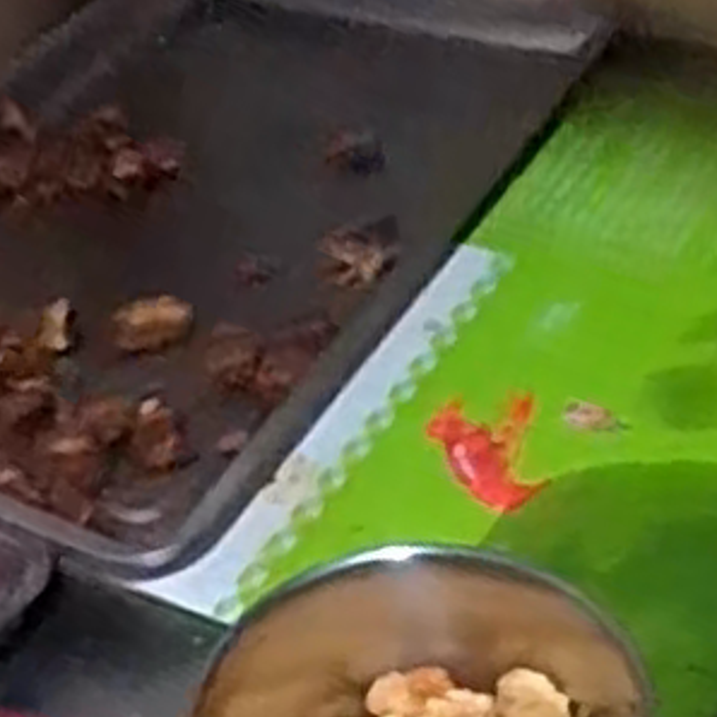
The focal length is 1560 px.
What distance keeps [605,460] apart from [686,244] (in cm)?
25.6

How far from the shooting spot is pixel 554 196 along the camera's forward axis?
1005mm

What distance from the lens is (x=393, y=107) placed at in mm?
1081

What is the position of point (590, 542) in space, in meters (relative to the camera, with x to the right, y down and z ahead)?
(0.106, 0.084, 0.709)

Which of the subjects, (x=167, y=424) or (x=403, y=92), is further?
(x=403, y=92)

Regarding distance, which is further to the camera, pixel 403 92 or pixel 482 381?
pixel 403 92

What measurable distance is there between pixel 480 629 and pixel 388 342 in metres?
0.261

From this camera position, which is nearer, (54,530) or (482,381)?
(54,530)

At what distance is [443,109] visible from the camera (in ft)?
3.512

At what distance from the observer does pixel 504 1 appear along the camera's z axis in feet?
3.686

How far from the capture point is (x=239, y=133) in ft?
3.557

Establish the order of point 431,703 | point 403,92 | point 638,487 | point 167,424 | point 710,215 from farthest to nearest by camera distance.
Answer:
point 403,92
point 710,215
point 167,424
point 638,487
point 431,703

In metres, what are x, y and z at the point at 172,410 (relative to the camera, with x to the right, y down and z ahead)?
(-0.102, 0.029, 0.858)

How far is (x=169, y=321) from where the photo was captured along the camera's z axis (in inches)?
36.84

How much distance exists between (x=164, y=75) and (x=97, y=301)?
7.71 inches

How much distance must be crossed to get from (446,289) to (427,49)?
0.772ft

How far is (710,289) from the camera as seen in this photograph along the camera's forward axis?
919mm

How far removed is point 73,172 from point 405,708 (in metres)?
0.533

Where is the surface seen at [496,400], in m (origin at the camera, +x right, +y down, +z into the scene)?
(0.077, 0.024, 0.874)

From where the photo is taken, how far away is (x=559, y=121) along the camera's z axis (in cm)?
105.1

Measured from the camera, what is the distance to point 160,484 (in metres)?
0.824

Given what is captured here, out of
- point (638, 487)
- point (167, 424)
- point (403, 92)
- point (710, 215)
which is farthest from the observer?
point (403, 92)

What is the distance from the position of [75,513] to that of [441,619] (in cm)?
21.8
